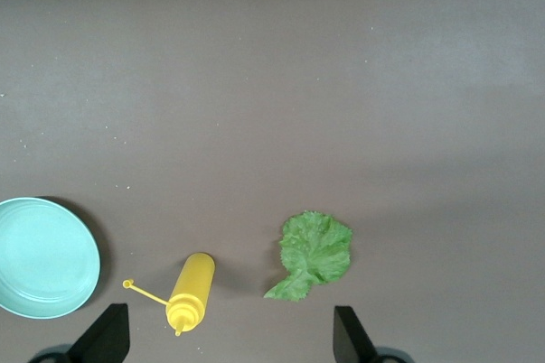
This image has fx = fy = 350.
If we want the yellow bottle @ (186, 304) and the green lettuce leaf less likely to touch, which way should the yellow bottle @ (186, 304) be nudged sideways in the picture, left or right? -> Left.
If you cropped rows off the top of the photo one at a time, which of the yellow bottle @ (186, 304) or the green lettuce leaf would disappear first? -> The green lettuce leaf.
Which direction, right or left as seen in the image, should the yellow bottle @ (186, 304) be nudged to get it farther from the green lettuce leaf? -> Left.
